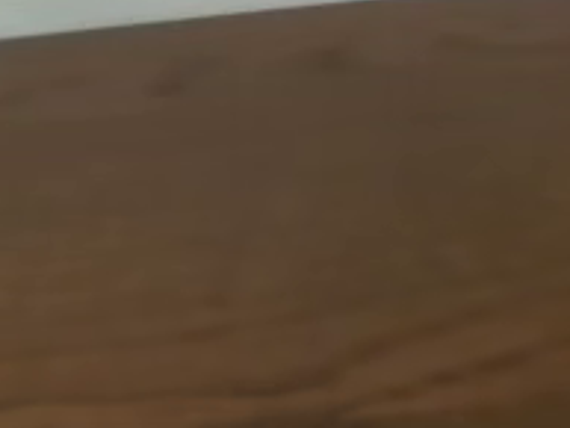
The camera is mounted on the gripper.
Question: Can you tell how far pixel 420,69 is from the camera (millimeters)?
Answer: 525

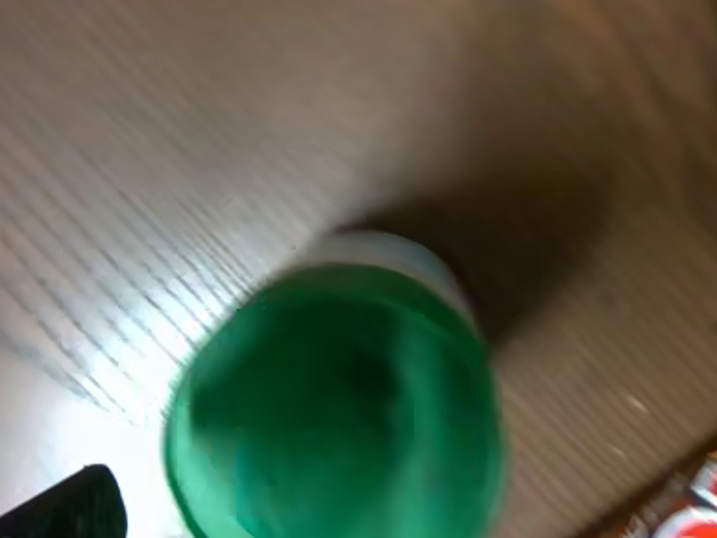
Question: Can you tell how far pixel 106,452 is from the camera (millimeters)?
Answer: 213

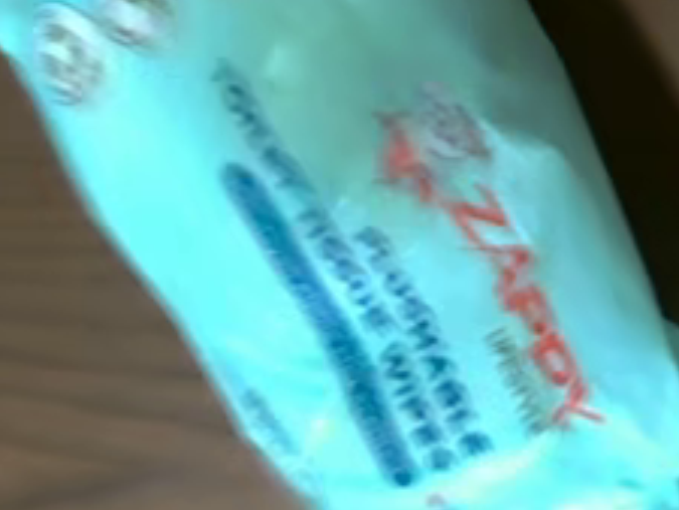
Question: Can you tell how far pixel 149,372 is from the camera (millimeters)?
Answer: 181

